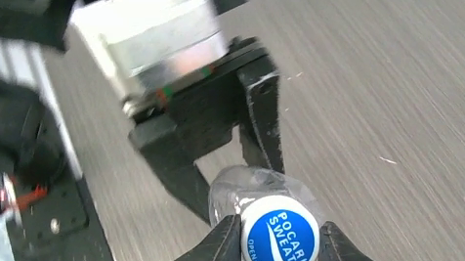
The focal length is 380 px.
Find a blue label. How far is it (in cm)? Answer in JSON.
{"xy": [281, 238], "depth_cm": 13.6}
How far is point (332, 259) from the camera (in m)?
0.10
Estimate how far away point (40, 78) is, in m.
0.55
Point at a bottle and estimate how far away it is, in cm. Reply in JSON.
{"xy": [279, 211], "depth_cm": 13.8}
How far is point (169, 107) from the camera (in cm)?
18.9
